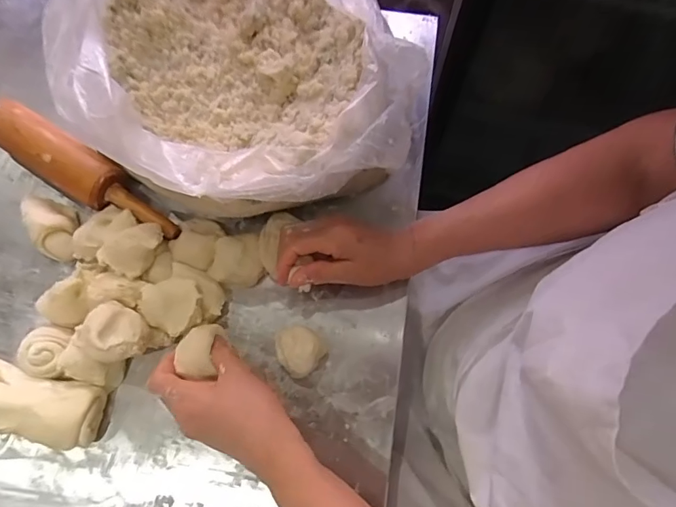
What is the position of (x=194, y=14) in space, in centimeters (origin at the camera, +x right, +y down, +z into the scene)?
(-15.1, -25.1, 47.7)

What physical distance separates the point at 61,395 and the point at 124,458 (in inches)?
3.32

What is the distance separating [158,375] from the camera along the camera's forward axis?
1.283 ft

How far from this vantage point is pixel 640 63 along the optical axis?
31.52 inches

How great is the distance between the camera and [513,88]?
89.6 centimetres

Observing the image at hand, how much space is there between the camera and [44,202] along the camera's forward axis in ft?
1.64

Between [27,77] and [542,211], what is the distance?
64.2 cm

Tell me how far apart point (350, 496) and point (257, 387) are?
113 millimetres

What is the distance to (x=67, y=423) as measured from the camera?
1.346 feet

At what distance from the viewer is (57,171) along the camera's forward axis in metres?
0.48

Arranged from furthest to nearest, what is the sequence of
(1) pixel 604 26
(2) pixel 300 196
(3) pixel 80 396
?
(1) pixel 604 26, (3) pixel 80 396, (2) pixel 300 196

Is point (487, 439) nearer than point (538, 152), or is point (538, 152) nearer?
point (487, 439)

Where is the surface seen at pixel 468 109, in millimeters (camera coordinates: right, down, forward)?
(275, -305, 961)

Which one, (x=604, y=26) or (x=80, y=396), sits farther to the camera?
(x=604, y=26)

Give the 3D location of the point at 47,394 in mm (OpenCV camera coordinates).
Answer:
(-268, 130, 418)

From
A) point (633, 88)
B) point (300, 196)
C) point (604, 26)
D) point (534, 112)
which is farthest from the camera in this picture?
point (534, 112)

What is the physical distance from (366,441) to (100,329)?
0.887ft

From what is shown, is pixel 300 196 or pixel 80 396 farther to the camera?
pixel 80 396

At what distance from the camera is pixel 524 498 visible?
32.5 cm

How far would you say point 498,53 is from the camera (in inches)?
32.59

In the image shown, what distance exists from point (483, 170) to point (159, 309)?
0.88m

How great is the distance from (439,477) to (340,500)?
215 millimetres

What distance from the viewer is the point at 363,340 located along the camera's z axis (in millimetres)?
472
